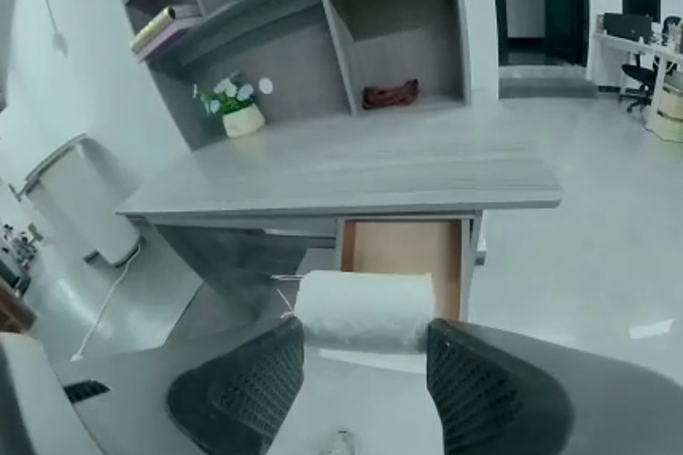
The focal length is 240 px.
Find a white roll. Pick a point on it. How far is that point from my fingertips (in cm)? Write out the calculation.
Where the fingertips would meet: pixel (358, 311), depth ≈ 10.7 cm
White roll: pixel (362, 306), depth ≈ 9.0 cm
Ahead = object depth - fingertip depth = 9.0 - 10.7 = -1.7 cm
Right of the fingertips ≈ 0.2 cm
Down from the fingertips ≈ -1.1 cm
Straight-line distance = √(ahead² + right² + down²) = √((-1.7)² + 0.2² + (-1.1)²) = 2.0 cm
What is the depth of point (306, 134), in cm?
48.8
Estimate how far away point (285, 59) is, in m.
0.54
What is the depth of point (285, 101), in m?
0.61
